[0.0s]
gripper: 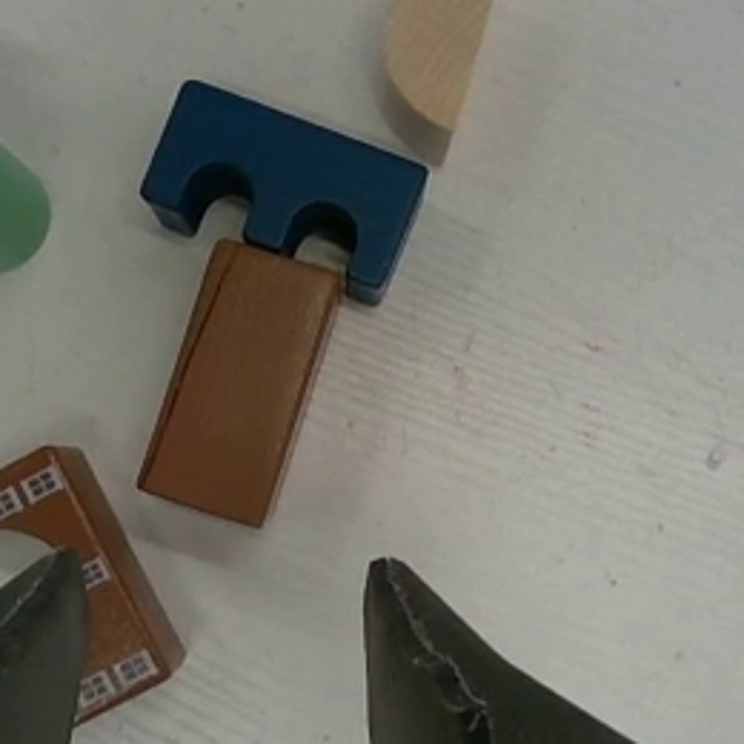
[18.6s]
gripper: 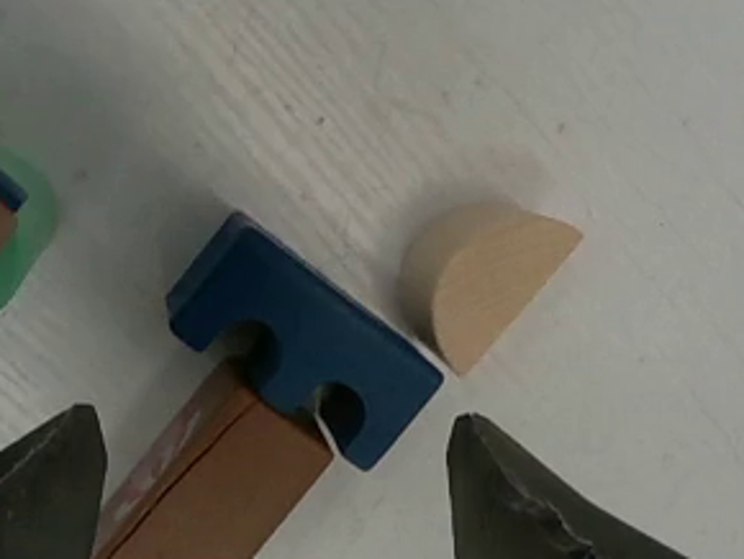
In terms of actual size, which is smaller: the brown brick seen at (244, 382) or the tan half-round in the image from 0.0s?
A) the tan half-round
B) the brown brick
A

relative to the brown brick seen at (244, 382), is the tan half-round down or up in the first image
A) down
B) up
B

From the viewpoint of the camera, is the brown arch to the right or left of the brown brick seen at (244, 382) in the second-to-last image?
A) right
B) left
B

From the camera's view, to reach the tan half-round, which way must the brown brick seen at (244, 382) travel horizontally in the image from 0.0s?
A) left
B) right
B

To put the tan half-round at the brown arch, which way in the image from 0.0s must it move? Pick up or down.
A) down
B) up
A

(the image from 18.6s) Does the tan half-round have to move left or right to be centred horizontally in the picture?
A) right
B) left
B

